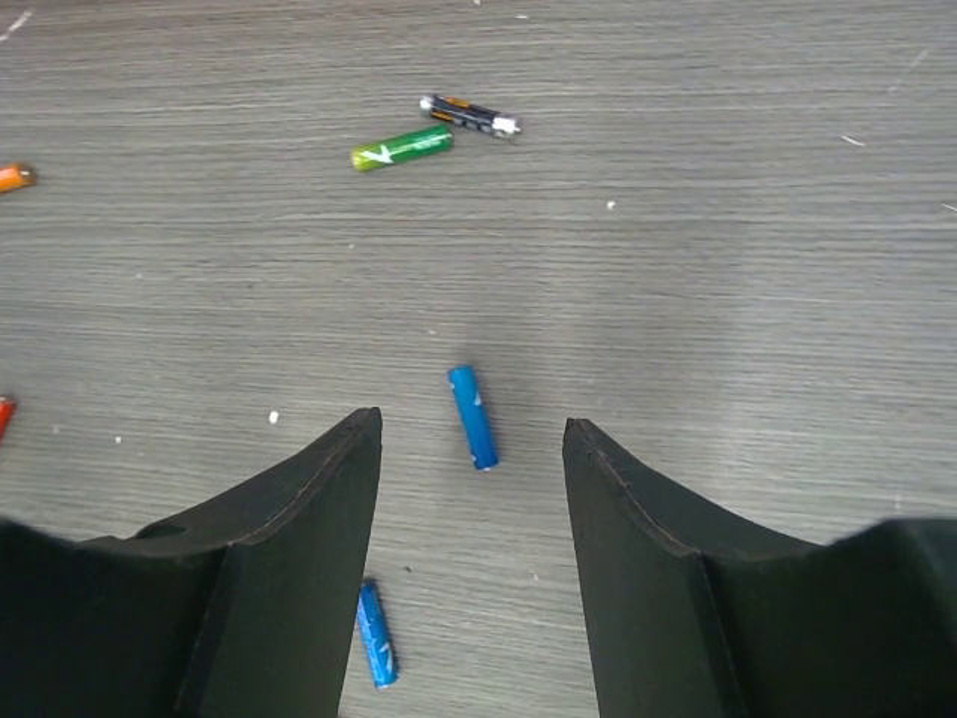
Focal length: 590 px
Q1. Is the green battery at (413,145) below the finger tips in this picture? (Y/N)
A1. N.

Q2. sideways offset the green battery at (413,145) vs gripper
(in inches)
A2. 1.0 in left or so.

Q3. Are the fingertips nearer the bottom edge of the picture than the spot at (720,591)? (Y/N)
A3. N.

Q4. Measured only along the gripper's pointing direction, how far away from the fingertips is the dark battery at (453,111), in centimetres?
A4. 15.3 cm along the approach axis.

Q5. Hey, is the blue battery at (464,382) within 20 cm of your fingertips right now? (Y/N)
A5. Y

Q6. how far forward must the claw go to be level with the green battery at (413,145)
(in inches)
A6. It's 5.7 in.

